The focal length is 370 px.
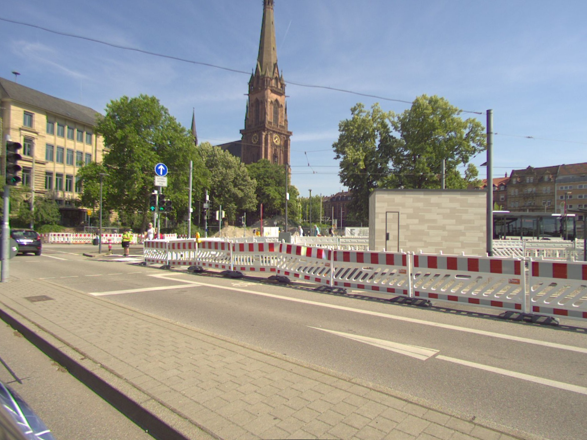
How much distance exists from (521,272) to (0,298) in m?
9.56

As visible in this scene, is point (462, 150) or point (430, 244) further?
point (462, 150)

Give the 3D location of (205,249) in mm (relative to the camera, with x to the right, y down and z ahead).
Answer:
(-3136, 1011, 13145)

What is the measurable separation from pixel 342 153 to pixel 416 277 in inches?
1832

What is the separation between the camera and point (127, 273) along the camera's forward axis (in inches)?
519

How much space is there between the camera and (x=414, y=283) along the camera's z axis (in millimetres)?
11501

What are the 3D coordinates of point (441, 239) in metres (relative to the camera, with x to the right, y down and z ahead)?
(4.98, 0.63, 12.12)

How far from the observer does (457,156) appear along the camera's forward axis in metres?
50.6

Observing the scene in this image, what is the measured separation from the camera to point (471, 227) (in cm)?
1200

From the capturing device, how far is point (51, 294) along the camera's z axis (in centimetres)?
737

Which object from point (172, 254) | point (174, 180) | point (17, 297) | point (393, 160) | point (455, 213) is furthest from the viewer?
point (393, 160)

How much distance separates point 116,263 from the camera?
694 inches

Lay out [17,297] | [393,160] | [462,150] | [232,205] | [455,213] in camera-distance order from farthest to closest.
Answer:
[232,205] > [393,160] > [462,150] > [455,213] > [17,297]

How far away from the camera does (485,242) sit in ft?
39.2

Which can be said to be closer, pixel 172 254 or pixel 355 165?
pixel 172 254

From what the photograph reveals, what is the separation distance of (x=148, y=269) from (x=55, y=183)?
59615 millimetres

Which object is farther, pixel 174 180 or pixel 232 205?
pixel 232 205

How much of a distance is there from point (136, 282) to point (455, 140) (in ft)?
175

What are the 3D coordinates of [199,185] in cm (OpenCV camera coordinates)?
(-1419, -503, 5577)

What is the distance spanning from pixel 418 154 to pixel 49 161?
57.4 metres

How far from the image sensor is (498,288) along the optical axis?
409 inches

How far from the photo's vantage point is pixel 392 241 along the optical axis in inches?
485

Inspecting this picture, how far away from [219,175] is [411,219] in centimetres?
5502
